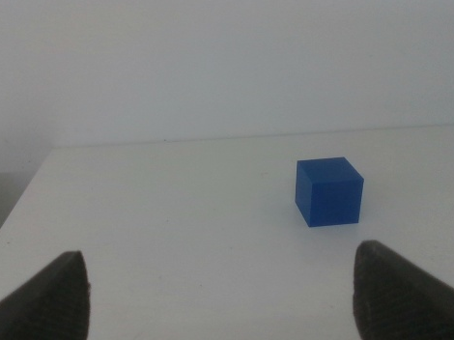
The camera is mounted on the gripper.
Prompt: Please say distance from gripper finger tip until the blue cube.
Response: 12.7 in

